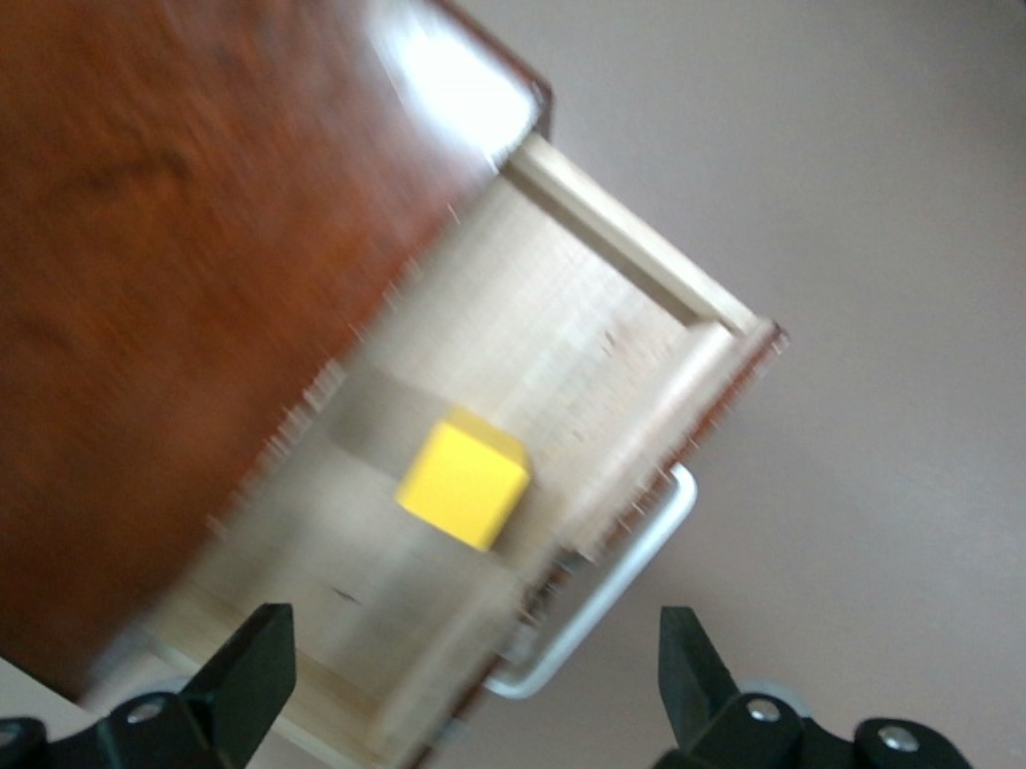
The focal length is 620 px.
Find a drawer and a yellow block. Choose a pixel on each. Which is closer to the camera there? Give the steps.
Drawer: pixel (553, 319), depth ≈ 33.9 cm
Yellow block: pixel (468, 476), depth ≈ 30.4 cm
Comparison: 30.4 < 33.9
Answer: yellow block
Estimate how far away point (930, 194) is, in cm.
43.9
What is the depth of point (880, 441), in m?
0.466
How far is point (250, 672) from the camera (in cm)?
12.8
